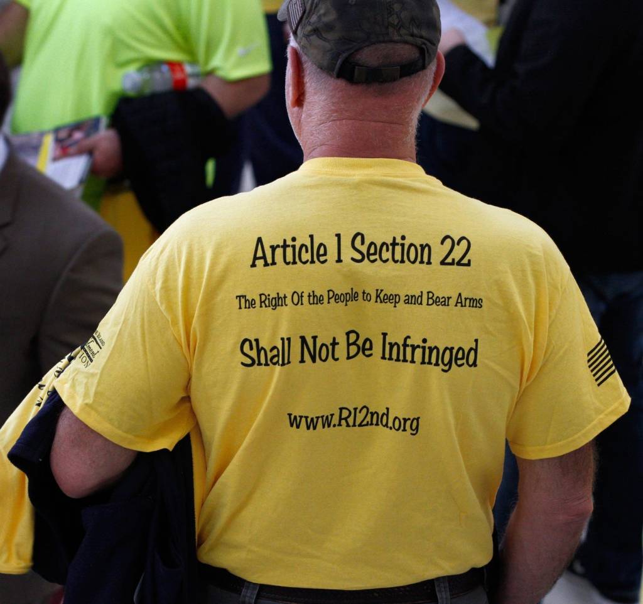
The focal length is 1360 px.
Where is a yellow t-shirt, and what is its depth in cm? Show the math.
Position in the image: (348, 370)
Edge pixels: (55, 386), (611, 366)
Span in the image = √((611 − 55)² + (386 − 366)²) = 556 px
True span ≈ 75.1 cm
Distance = focal length × true span ÷ span in the image = 1360 × 75.1 ÷ 556 = 183.7 cm
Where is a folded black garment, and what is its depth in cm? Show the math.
Position in the image: (171, 149)
Edge pixels: (159, 230), (180, 91)
Span in the image = √((180 − 159)² + (230 − 91)²) = 141 px
True span ≈ 30.0 cm
Distance = focal length × true span ÷ span in the image = 1360 × 30.0 ÷ 141 = 289.4 cm
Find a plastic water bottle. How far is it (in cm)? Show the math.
Position in the image: (161, 78)
Edge pixels: (123, 83), (201, 73)
Span in the image = √((201 − 123)² + (83 − 73)²) = 79 px
True span ≈ 17.1 cm
Distance = focal length × true span ÷ span in the image = 1360 × 17.1 ÷ 79 = 294.4 cm
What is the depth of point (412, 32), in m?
1.807
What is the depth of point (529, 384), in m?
1.880
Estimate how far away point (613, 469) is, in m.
2.846
